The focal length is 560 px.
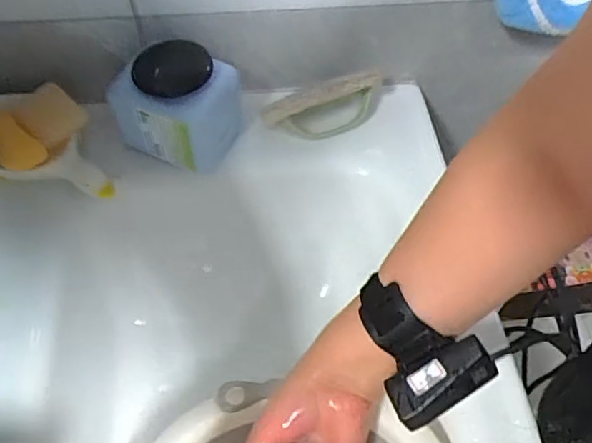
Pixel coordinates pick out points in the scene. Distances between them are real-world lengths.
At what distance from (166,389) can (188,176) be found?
22.3 cm

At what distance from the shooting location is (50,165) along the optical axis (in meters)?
0.524

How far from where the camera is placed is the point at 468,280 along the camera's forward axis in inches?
14.07

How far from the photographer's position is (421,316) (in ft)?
1.234

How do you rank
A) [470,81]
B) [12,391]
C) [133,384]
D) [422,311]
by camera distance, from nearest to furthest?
[422,311] → [12,391] → [133,384] → [470,81]

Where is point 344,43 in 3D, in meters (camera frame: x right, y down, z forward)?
(0.051, -0.187, 0.583)

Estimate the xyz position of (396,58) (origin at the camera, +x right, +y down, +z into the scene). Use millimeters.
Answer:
(111, -180, 609)

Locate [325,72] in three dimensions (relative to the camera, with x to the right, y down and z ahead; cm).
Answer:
(3.3, -16.4, 61.1)

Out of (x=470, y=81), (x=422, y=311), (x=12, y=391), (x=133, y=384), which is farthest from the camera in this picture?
(x=470, y=81)

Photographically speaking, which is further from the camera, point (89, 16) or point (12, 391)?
point (89, 16)

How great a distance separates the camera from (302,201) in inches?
22.73

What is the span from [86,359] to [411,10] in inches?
18.73

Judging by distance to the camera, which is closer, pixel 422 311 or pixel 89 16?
pixel 422 311

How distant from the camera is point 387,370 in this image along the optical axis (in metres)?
0.404

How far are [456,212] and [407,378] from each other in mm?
114

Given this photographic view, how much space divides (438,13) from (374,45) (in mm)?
72

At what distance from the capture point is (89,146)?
54.8cm

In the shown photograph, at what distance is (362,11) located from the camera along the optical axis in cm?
55.1

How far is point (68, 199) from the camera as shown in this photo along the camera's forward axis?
0.537m

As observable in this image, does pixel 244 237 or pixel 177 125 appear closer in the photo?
pixel 177 125

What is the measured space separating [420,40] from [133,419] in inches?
19.59

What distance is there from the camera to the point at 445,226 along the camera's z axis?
0.355 m

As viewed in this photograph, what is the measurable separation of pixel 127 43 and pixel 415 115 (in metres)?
0.307
